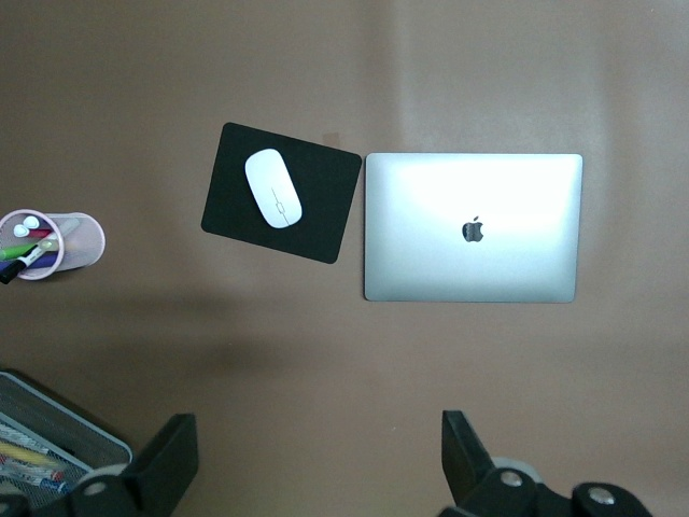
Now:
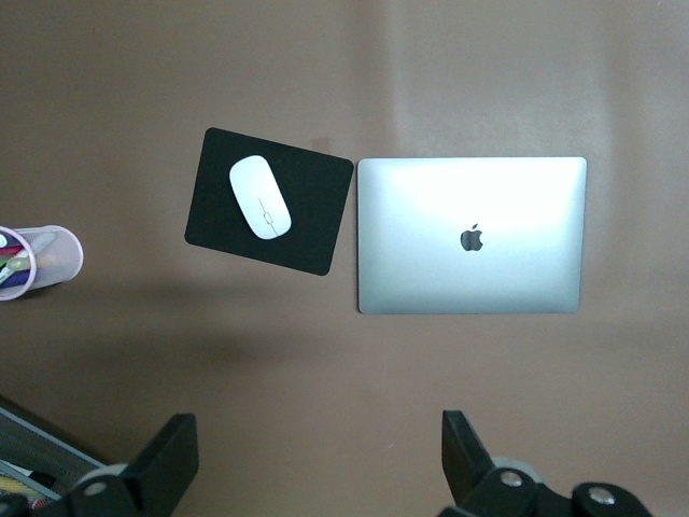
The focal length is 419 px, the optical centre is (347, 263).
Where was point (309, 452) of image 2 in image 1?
[315, 434]
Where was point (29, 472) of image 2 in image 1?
[52, 444]
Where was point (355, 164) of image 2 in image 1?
[363, 158]
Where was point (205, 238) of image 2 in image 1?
[220, 227]
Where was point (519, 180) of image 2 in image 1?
[518, 175]
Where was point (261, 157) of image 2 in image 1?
[274, 151]
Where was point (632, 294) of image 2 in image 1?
[626, 286]
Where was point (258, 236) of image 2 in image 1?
[271, 225]
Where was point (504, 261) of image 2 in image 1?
[503, 252]
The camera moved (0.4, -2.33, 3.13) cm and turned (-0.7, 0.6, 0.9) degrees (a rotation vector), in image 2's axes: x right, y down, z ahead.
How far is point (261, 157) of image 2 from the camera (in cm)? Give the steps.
Same point in image 1: (274, 151)
Lens distortion: small
With the camera's turn undone = (274, 151) rotated by (0.7, -0.6, -0.9) degrees = (267, 146)
Parallax in y = 146 - 157 = -11 px
Pixels from centre = 146 - 263 = -117 px
Depth = (focal length · move down - pixels from centre · move ahead) / parallax = (419 · (-2.33) - (-117) · 3.13) / (-11) = (-976.27 - (-366.21)) / (-11) = -610.06 / (-11) = 55.5 cm
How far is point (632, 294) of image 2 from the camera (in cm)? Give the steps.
Same point in image 1: (626, 286)
Lens distortion: small
With the camera's turn undone = (626, 286) rotated by (0.7, -0.6, -0.9) degrees = (620, 276)
Parallax in y = 276 - 294 = -18 px
Pixels from centre = 276 - 263 = 13 px
Depth = (focal length · move down - pixels from centre · move ahead) / parallax = (419 · (-2.33) - 13 · 3.13) / (-18) = (-976.27 - 40.69) / (-18) = -1016.96 / (-18) = 56.5 cm
